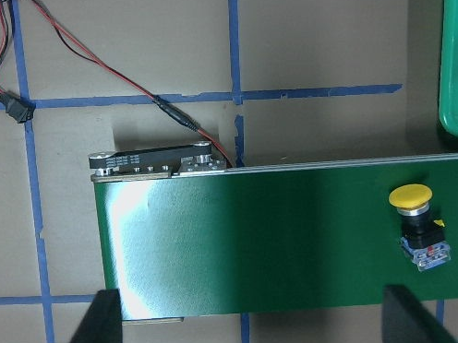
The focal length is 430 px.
distance, fingertips to the yellow-capped button at (408, 196) (cm): 31
